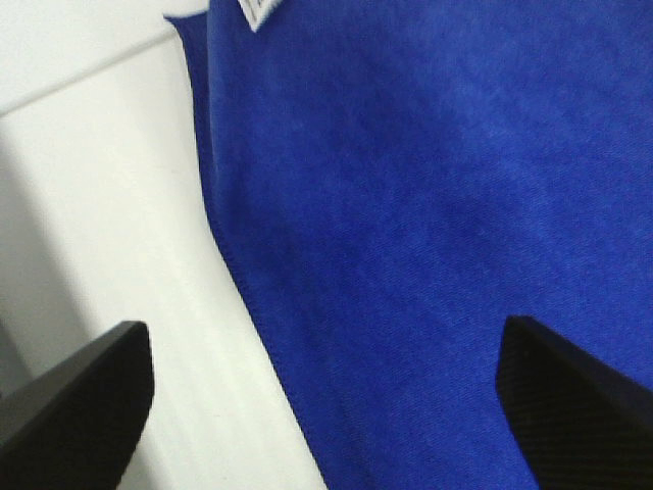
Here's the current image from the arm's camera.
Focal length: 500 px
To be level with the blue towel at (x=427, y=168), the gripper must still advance 16 centimeters.
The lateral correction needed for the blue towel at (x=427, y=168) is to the right.
